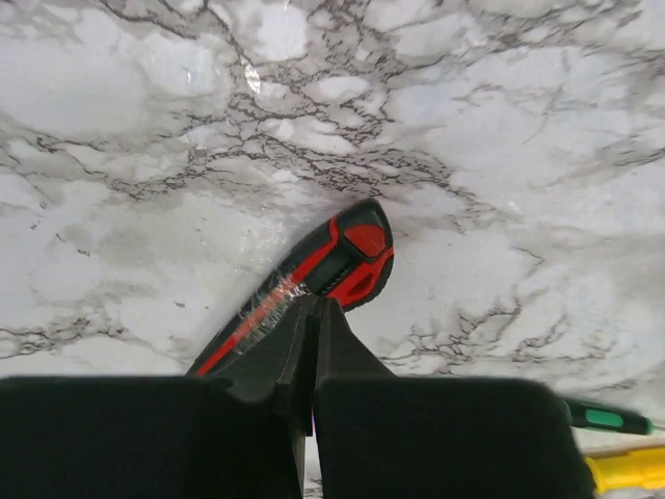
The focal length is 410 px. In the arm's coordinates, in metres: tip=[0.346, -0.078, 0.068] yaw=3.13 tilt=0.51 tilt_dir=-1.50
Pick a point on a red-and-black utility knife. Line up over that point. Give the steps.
Red-and-black utility knife: pixel (343, 262)
Going straight down, the gripper lands at: (324, 268)
Error right in the image ≈ 0.008 m
Error up in the image ≈ 0.004 m
Image right, in the arm's axes = (cos(yaw), sin(yaw)) = (cos(3.13), sin(3.13)) = (-1.000, 0.012)
Image up, in the arm's axes = (-sin(yaw), cos(yaw)) = (-0.012, -1.000)
Move = error right · image right + error up · image up = 0.008 · (-1.000, 0.012) + 0.004 · (-0.012, -1.000) = (-0.008, -0.004) m
Goal = tip + move = (0.346, -0.078) + (-0.008, -0.004) = (0.338, -0.082) m
Distance to move = √((-0.008)² + (-0.004)²) = 0.009 m
Already lined up (within 0.02 m)? 0.009 < 0.02, so yes
